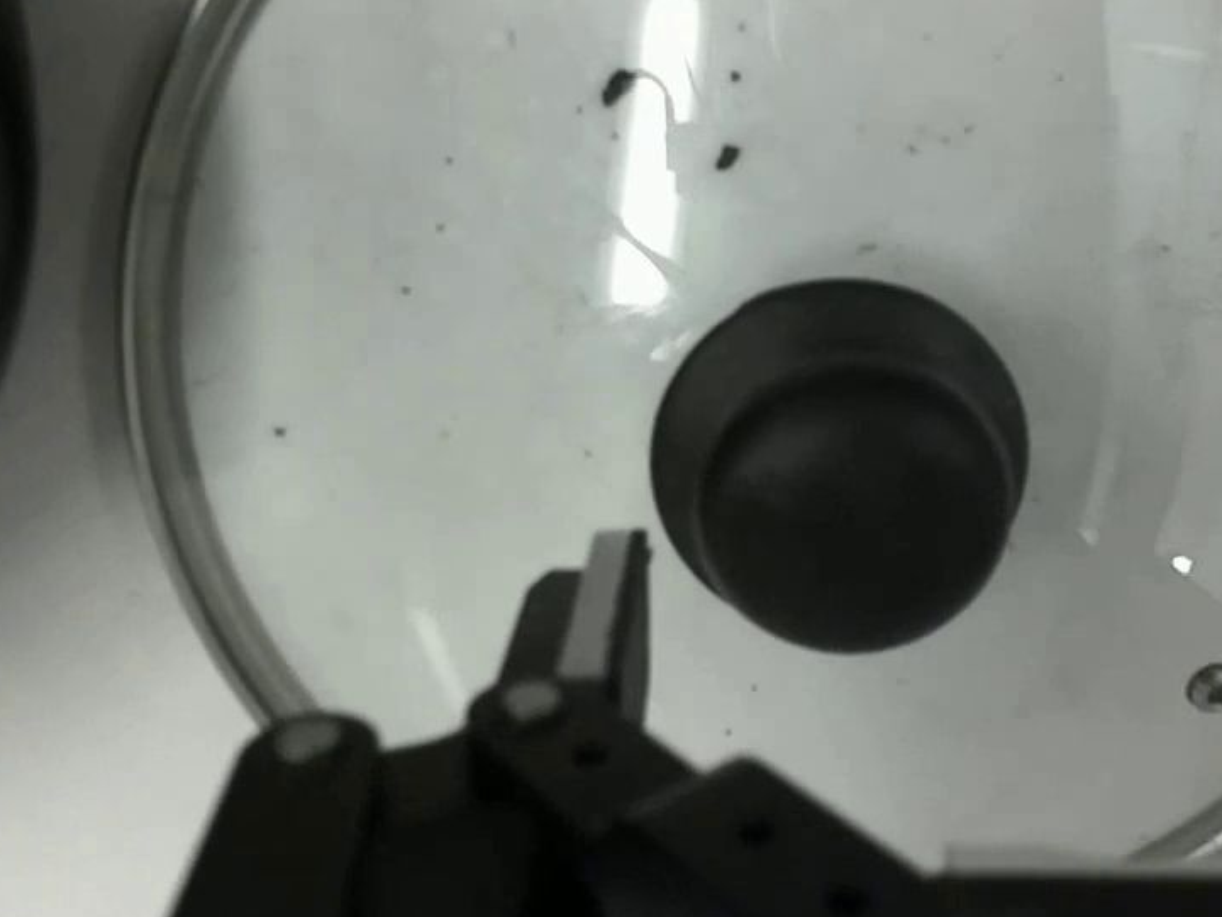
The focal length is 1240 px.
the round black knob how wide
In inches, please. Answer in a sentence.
I'd estimate 2.5 in.

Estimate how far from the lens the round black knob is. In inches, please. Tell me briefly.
Maybe 7.6 in.

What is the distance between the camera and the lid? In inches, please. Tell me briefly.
Around 8.6 in.

